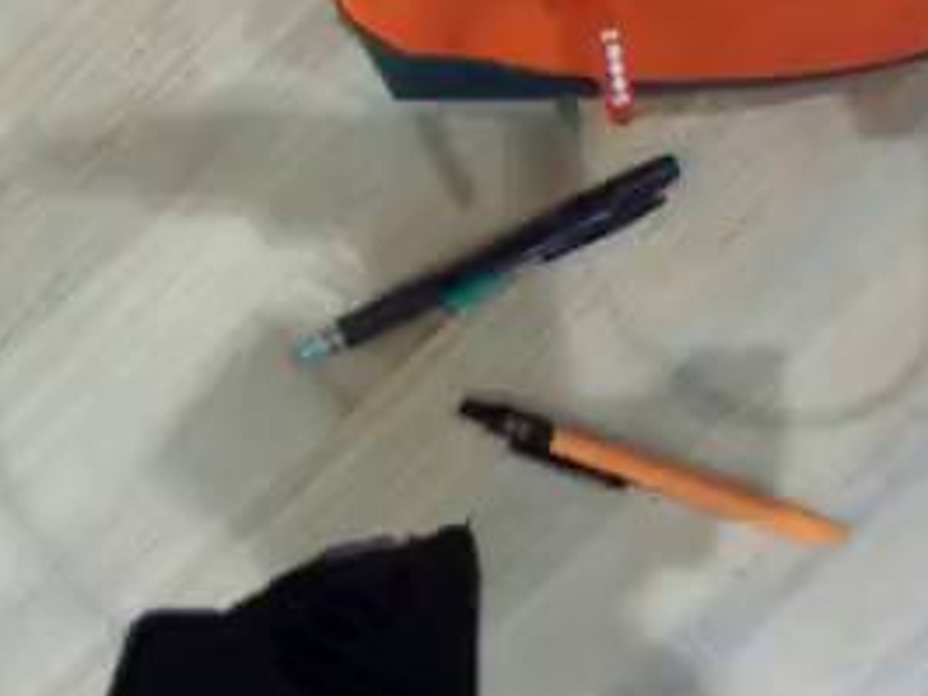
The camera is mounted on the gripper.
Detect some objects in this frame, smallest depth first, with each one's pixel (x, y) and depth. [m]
- black pen: [628, 197]; 0.428 m
- orange pen: [527, 435]; 0.437 m

